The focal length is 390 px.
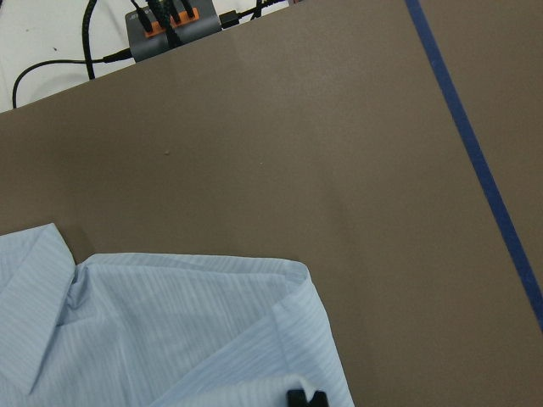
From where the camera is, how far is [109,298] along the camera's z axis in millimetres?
285

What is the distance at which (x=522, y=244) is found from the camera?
274 mm

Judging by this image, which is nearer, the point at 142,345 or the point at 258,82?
the point at 142,345

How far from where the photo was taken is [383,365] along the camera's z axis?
270 mm

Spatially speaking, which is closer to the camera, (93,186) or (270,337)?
(270,337)

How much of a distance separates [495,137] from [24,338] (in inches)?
14.72

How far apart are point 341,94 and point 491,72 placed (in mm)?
112

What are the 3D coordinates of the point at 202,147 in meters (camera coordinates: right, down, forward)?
(-0.054, -0.042, 0.301)

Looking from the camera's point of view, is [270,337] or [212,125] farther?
[212,125]

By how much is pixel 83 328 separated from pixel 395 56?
12.13 inches

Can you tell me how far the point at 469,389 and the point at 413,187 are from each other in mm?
142

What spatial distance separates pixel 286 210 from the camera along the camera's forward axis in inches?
11.40

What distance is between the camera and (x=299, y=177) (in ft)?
0.959

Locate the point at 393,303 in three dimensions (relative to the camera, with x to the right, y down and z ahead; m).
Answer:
(0.085, 0.071, 0.275)

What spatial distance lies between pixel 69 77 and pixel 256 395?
409 mm

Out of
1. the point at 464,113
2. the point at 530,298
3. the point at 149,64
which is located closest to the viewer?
the point at 530,298

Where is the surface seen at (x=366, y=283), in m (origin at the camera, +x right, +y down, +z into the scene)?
(0.066, 0.058, 0.278)

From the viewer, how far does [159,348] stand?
0.281 metres

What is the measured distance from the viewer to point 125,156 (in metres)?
0.304

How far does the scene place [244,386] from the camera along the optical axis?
0.172 metres

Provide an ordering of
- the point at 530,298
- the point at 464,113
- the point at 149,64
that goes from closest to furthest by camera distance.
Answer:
the point at 530,298
the point at 464,113
the point at 149,64

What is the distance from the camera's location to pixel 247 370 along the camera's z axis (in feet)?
0.897

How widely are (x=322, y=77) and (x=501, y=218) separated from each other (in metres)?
0.165
